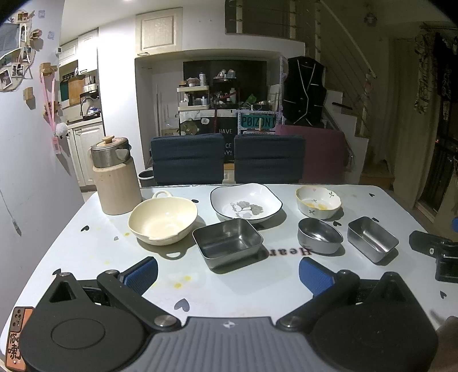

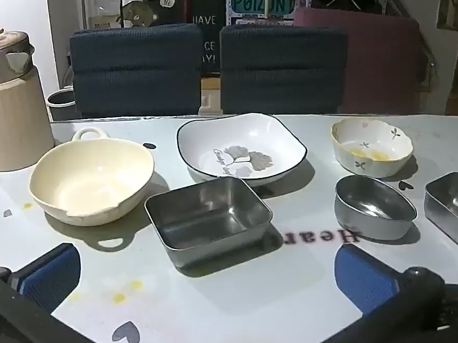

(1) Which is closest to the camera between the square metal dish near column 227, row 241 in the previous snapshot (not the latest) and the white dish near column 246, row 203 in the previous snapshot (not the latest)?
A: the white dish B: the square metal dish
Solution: B: the square metal dish
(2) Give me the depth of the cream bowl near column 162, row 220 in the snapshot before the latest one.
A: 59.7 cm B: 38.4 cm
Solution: A: 59.7 cm
